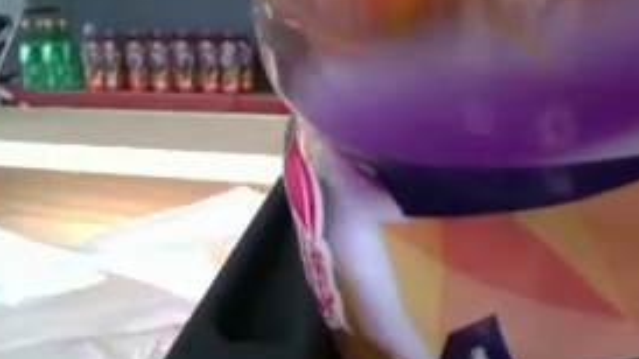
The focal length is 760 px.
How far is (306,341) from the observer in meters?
0.085

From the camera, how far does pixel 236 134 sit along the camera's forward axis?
574 mm

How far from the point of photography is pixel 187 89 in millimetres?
2094

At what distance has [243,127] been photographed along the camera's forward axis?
1.952 feet

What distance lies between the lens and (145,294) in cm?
51.6

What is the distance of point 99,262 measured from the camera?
48.2 centimetres

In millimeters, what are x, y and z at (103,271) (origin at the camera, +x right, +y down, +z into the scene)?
(-122, 53, 491)

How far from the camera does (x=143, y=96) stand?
2055 millimetres

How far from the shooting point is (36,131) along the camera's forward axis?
0.642 m

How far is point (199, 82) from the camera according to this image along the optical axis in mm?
2097
